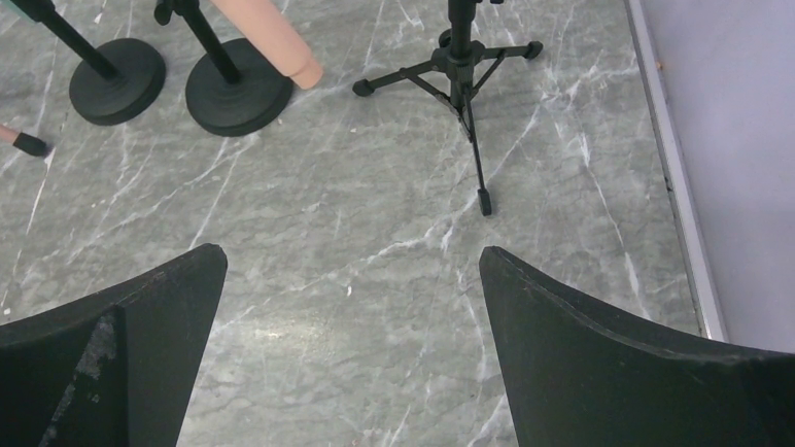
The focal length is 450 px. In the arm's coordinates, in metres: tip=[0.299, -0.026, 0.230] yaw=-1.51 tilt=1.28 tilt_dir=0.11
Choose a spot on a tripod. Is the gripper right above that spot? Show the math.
Tripod: at (462, 53)
Where the gripper would land: (409, 333)
Offset right in the picture ≈ 0.056 m
Offset up in the picture ≈ 0.189 m
Picture right, in the arm's axes = (cos(yaw), sin(yaw)) = (cos(-1.51), sin(-1.51)) = (0.061, -0.998)
Picture up, in the arm's axes = (-sin(yaw), cos(yaw)) = (0.998, 0.061)
Move = offset right × picture right + offset up × picture up = 0.056 × (0.061, -0.998) + 0.189 × (0.998, 0.061) = (0.192, -0.044) m
Goal = tip + move = (0.299, -0.026) + (0.192, -0.044) = (0.491, -0.070) m
Distance to move = √(0.192² + (-0.044)²) = 0.197 m
Lined up (within 0.02 m)? 0.197 ≥ 0.02, so no
